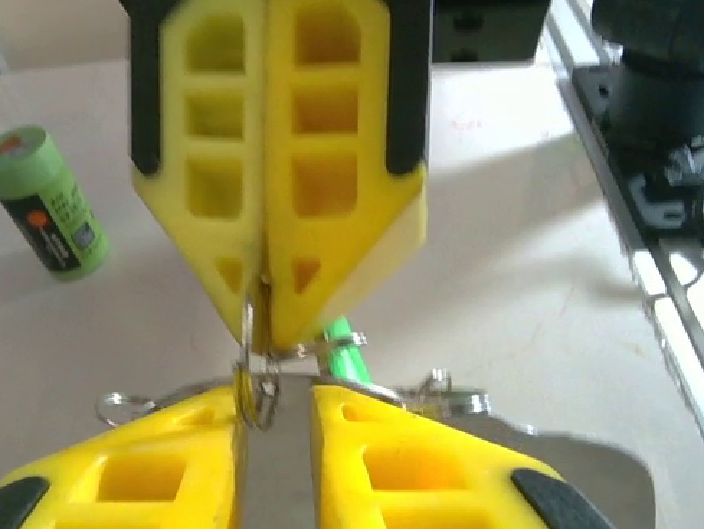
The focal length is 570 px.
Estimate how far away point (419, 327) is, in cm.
33.4
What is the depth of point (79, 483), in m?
0.07
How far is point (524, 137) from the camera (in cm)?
44.1
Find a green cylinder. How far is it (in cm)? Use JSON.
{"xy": [23, 166], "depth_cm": 35.8}
